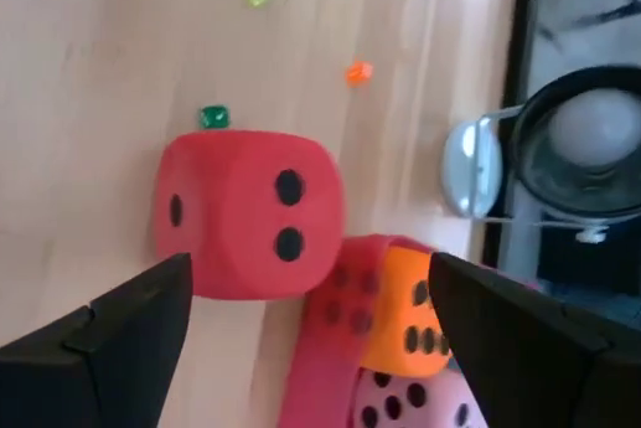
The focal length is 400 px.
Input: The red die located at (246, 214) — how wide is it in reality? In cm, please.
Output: approximately 7.7 cm
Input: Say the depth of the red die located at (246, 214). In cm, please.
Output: approximately 17.8 cm
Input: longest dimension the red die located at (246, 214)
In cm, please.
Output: approximately 10.8 cm
